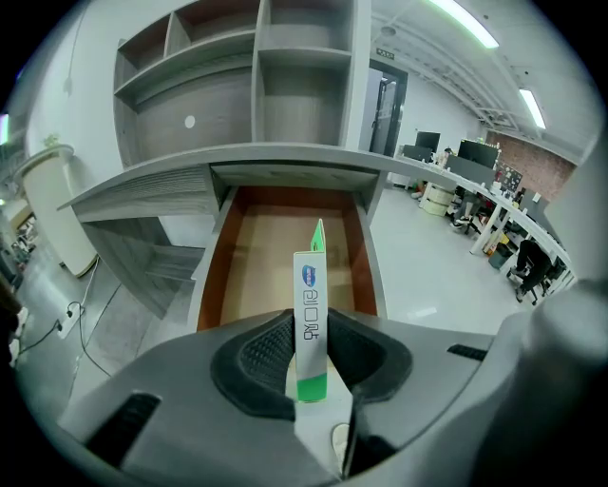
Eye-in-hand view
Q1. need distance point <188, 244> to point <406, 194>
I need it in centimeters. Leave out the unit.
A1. 356.4

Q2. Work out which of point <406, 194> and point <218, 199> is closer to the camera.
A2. point <218, 199>

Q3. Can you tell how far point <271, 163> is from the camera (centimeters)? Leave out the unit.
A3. 15.1

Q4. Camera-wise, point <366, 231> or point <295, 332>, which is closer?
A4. point <295, 332>

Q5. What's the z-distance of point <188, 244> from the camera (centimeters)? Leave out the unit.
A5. 58.0

